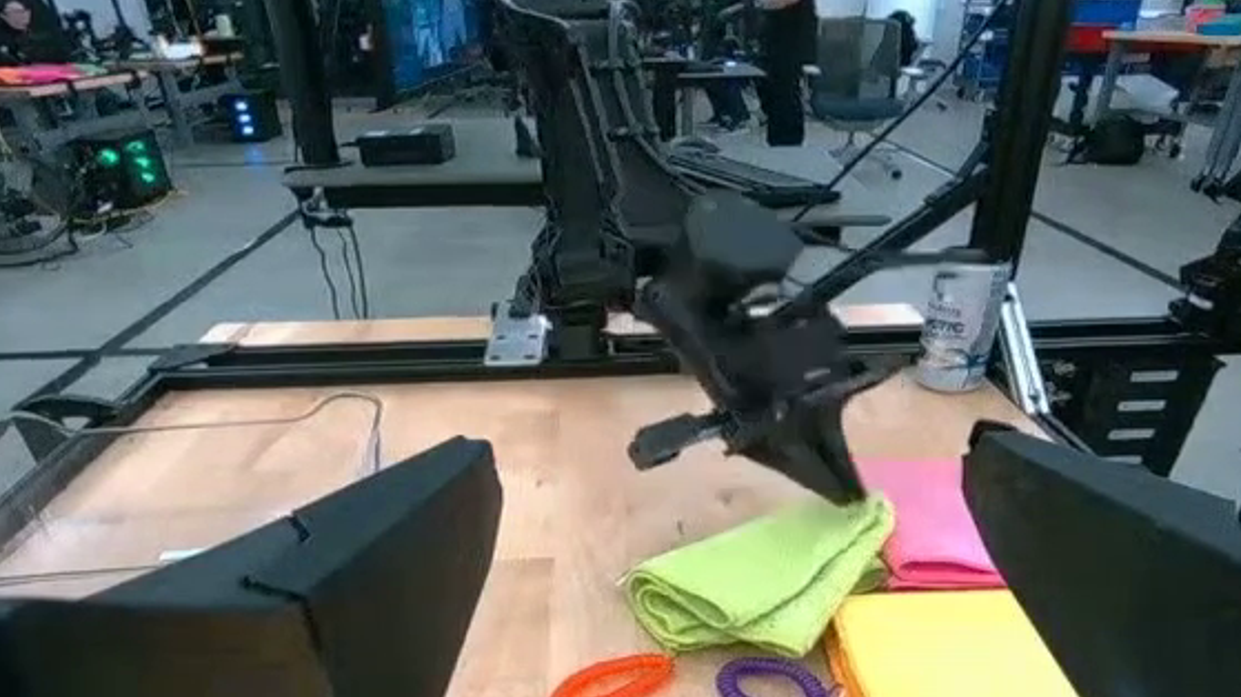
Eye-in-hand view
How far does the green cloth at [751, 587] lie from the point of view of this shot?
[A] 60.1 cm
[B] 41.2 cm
B
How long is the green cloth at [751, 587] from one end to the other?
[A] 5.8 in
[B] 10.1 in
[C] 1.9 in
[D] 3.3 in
A
